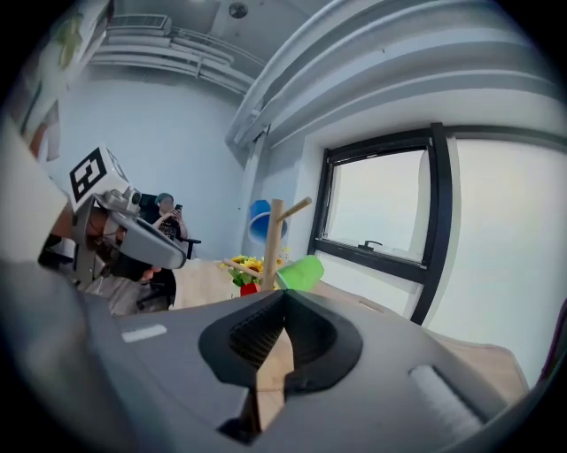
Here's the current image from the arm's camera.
ok so the surface at (368,277) and the surface at (220,154), which one is further away from the camera in this shot
=> It would be the surface at (220,154).
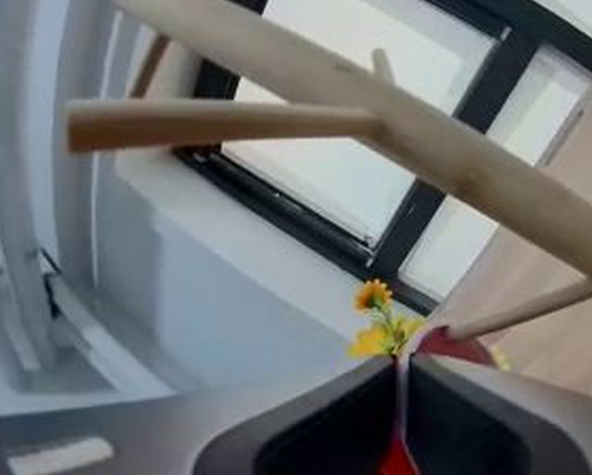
ok so the surface at (548,41) and the surface at (196,18), which one is further away from the camera in this shot
=> It would be the surface at (548,41).
